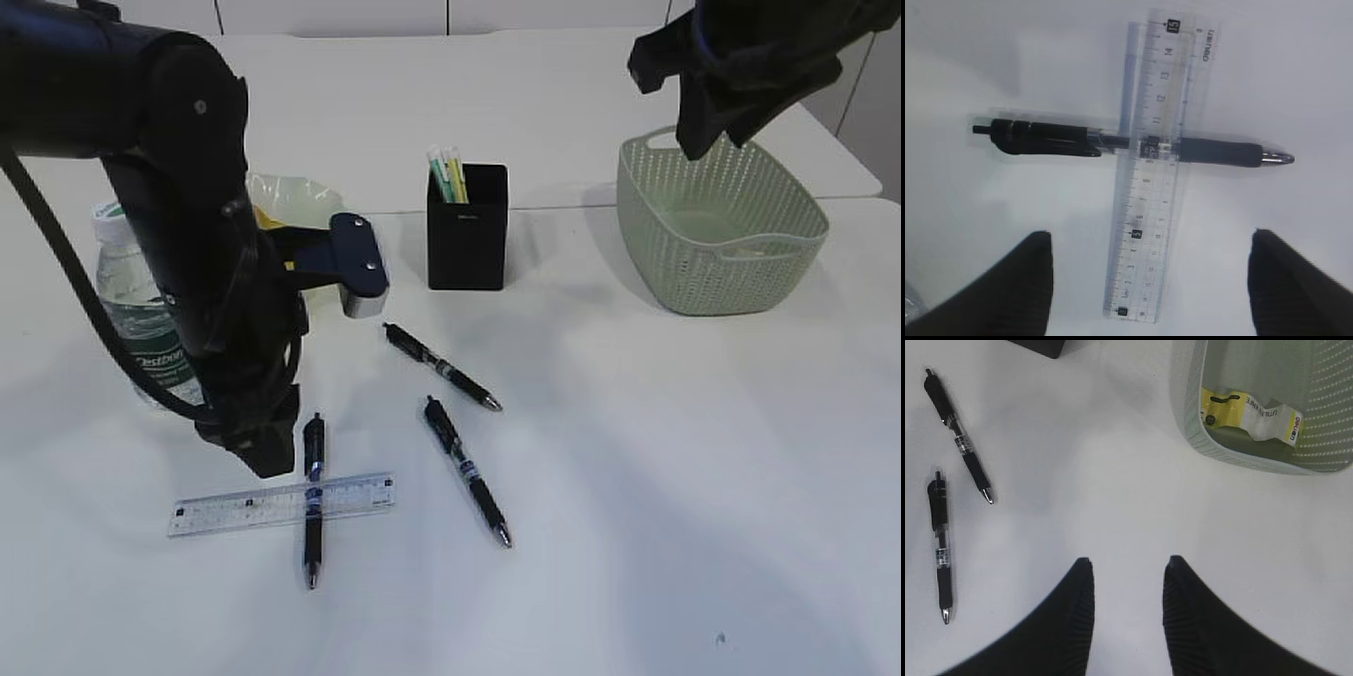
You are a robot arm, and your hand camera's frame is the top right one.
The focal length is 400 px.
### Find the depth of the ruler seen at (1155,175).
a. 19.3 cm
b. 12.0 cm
a.

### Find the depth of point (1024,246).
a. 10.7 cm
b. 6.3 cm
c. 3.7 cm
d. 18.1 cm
a.

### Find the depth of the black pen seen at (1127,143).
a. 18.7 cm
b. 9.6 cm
a.

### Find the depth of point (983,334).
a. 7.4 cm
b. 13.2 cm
a.

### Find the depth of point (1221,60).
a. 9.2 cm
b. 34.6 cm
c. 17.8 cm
c.

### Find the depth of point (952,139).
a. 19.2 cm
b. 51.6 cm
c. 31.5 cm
a.

